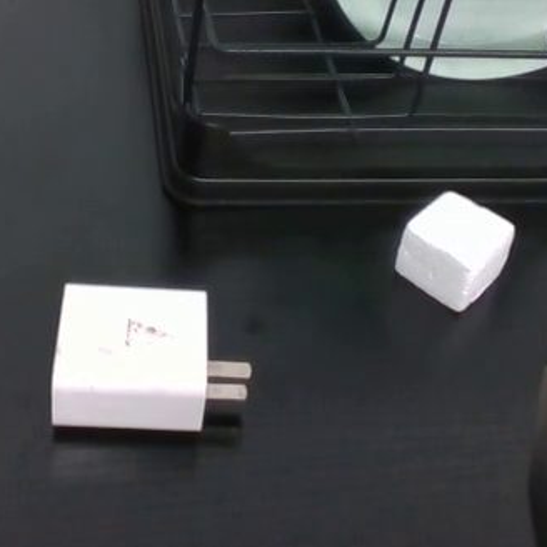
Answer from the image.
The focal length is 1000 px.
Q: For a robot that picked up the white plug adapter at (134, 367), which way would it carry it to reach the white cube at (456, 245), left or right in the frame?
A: Right.
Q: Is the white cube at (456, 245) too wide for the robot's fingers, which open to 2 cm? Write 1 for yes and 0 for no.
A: 1
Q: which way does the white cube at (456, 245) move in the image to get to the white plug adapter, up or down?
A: Down.
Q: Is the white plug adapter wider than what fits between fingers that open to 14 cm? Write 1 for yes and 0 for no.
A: 0
